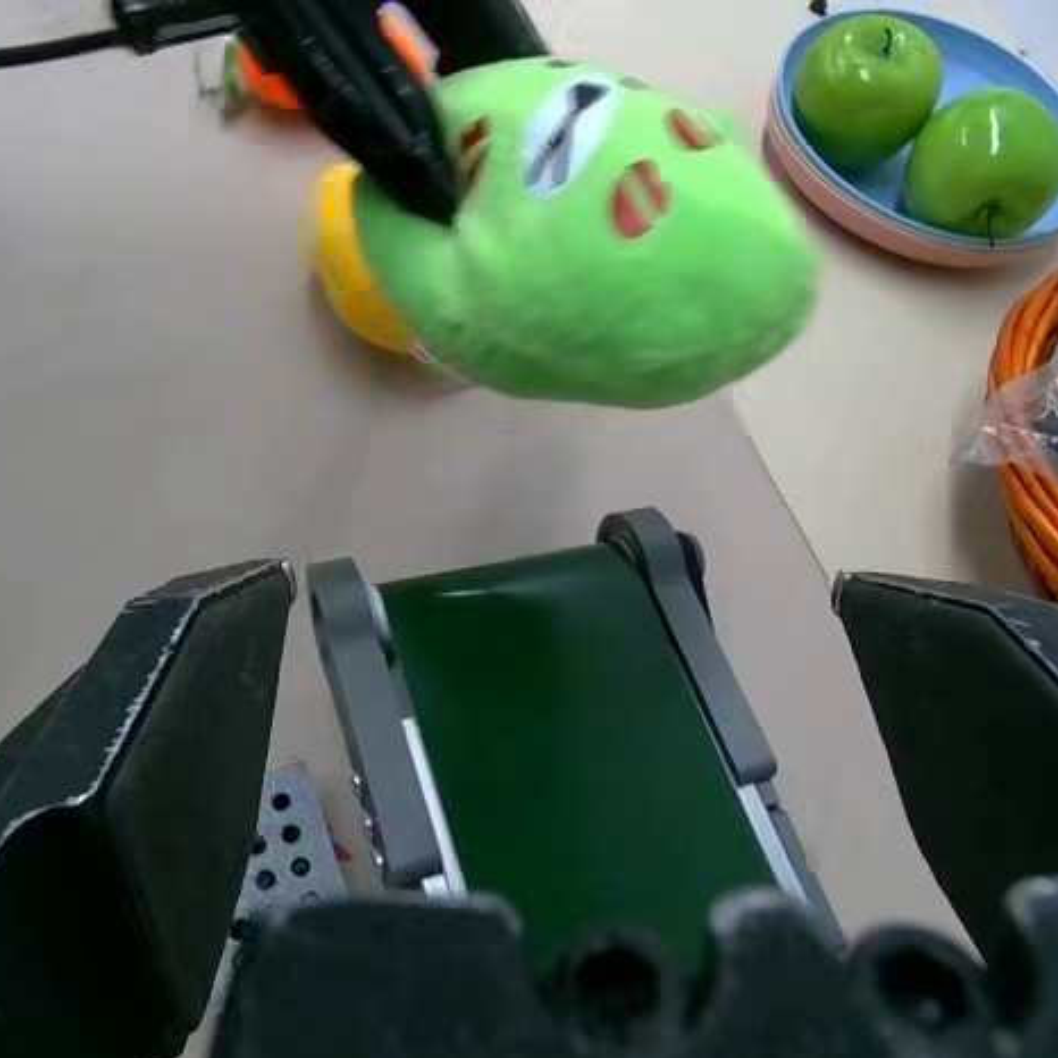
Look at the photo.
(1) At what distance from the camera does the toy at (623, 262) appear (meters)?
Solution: 0.178m.
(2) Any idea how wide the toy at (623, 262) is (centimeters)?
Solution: Roughly 8.0cm.
